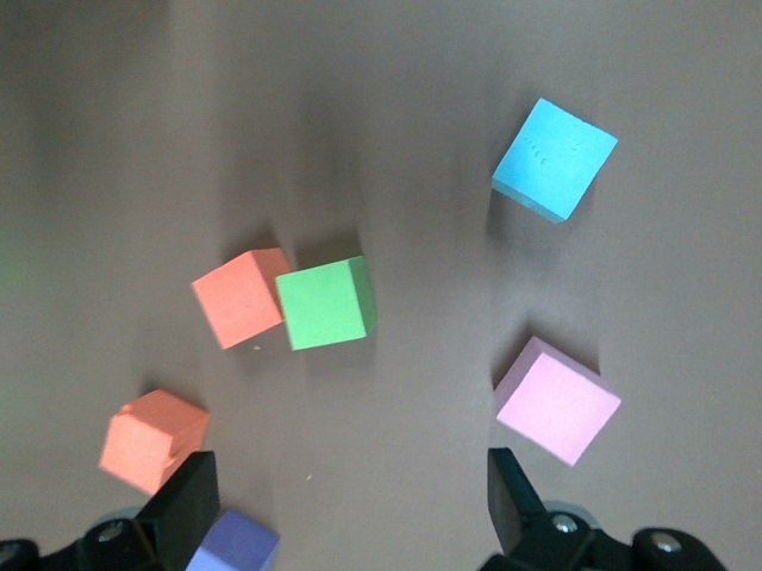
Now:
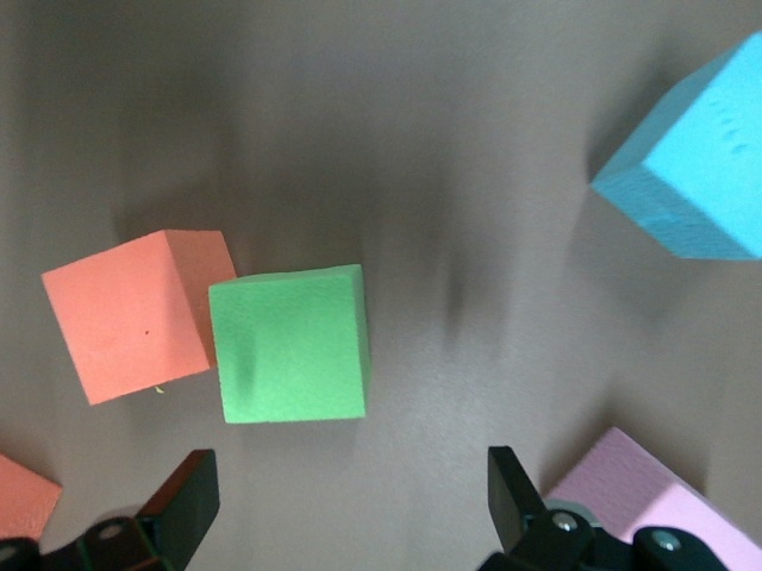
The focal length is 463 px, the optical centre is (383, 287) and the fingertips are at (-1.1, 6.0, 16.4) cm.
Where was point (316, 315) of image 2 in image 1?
[334, 286]
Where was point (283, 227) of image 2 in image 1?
[314, 240]
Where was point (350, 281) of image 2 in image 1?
[348, 264]
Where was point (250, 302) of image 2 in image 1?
[298, 283]
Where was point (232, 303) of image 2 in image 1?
[289, 285]
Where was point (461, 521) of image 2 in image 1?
[442, 407]
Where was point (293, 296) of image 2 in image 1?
[321, 277]
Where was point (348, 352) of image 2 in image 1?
[352, 302]
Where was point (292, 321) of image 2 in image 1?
[321, 291]
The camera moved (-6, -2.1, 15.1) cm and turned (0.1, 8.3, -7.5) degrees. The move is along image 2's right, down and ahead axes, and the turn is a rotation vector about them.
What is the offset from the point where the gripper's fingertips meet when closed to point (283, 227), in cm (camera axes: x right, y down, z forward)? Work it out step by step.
Same point in image 1: (314, 240)
Lens distortion: small
Corrected for the turn = (314, 240) rotated by (-0.1, -8.3, 7.5) degrees = (251, 226)
Parallax in x = 251 - 283 = -32 px
Pixels from centre = 251 - 383 = -132 px
Depth = (focal length × move right - pixels from centre × move ahead) / parallax = (463 × (-6) - (-132) × 15.1) / (-32) = (-2778 - (-1993.2)) / (-32) = -784.8 / (-32) = 24.5 cm
Right of the camera = (x - centre x) × depth / focal length = (283 - 383) × 24.5 / 463 = -5.3 cm
Down from the camera = (y - centre y) × depth / focal length = (227 - 287) × 24.5 / 463 = -3.2 cm
From the fingertips = (right, down, depth) - fingertips = (-5.3, -3.2, 24.5) - (-1.1, 6.0, 16.4) = (-4.2, -9.2, 8.1) cm
Between the fingers? no
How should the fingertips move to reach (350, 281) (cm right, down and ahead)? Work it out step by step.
Same point in image 1: (348, 264)
Lens distortion: small
Corrected for the turn = (348, 264) rotated by (-0.1, -8.3, 7.5) degrees = (283, 255)
Parallax in x = 283 - 350 = -67 px
Pixels from centre = 283 - 383 = -100 px
Depth = (focal length × move right - pixels from centre × move ahead) / parallax = (463 × (-6) - (-100) × 15.1) / (-67) = (-2778 - (-1510)) / (-67) = -1268 / (-67) = 18.9 cm
Right of the camera = (x - centre x) × depth / focal length = (350 - 383) × 18.9 / 463 = -1.3 cm
Down from the camera = (y - centre y) × depth / focal length = (281 - 287) × 18.9 / 463 = -0.2 cm
From the fingertips = (right, down, depth) - fingertips = (-1.3, -0.2, 18.9) - (-1.1, 6.0, 16.4) = (-0.2, -6.2, 2.5) cm
Between the fingers? no
